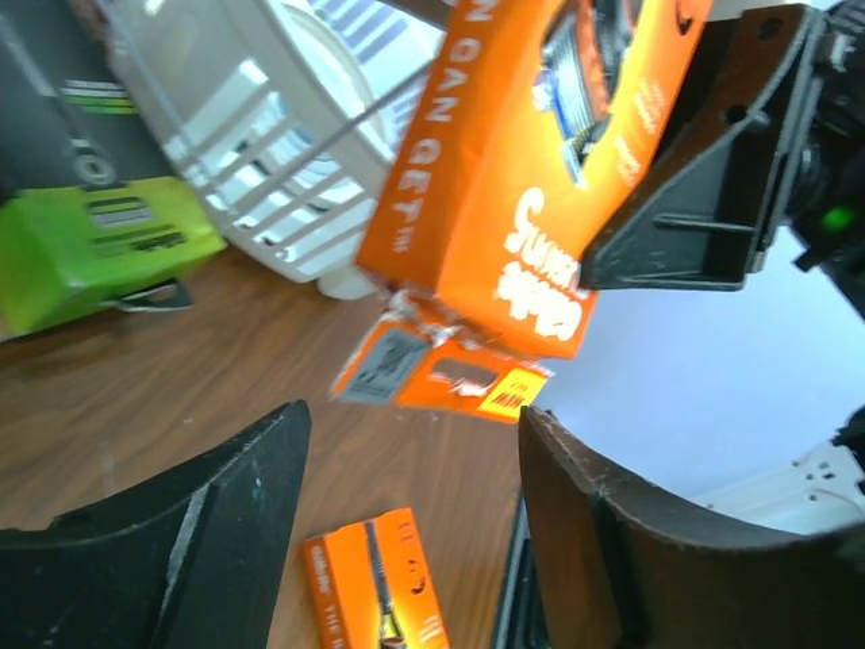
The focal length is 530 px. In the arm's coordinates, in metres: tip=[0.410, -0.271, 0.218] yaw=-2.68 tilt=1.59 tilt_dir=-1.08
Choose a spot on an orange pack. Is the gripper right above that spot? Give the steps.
Orange pack: at (373, 594)
Where the gripper would land: (412, 415)
Offset right in the image ≈ 0.183 m (measured parallel to the ground, though from here the point appears left of the landing spot)
Offset up in the image ≈ 0.033 m (measured parallel to the ground, though from here the point appears below the landing spot)
Image right, in the arm's axes = (cos(yaw), sin(yaw)) = (cos(-2.68), sin(-2.68)) = (-0.895, -0.445)
Image up, in the arm's axes = (-sin(yaw), cos(yaw)) = (0.445, -0.895)
Move = offset right × image right + offset up × image up = 0.183 × (-0.895, -0.445) + 0.033 × (0.445, -0.895) = (-0.149, -0.111) m
Target = tip + move = (0.410, -0.271) + (-0.149, -0.111) = (0.261, -0.382) m
Distance to move = √((-0.149)² + (-0.111)²) = 0.186 m
Lined up (within 0.02 m)? 0.186 ≥ 0.02, so no
